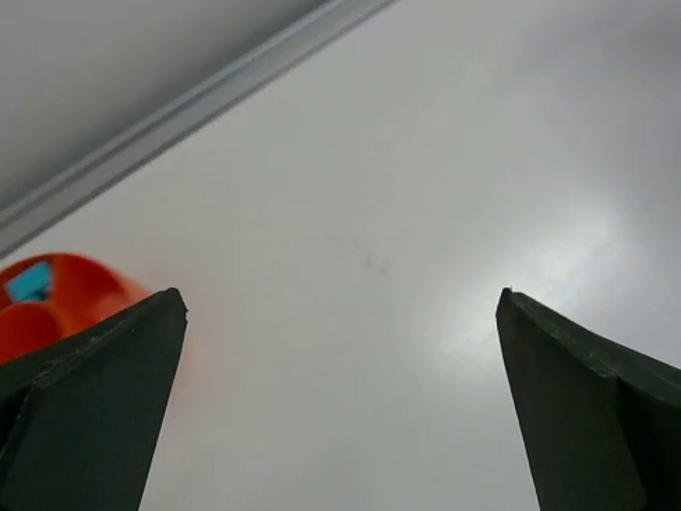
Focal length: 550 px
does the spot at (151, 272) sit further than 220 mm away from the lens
yes
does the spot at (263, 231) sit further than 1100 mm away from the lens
no
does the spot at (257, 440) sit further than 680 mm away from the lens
no
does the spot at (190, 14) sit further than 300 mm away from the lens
yes
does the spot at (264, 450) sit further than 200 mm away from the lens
yes
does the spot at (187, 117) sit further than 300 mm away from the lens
yes
